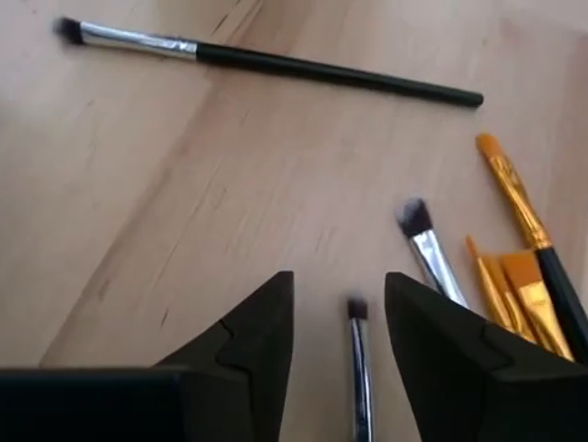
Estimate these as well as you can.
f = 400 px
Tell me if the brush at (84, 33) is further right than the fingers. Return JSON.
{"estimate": false}
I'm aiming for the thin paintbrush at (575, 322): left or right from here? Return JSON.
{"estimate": "right"}
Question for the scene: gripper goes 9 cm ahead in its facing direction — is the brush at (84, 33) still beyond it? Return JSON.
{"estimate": false}
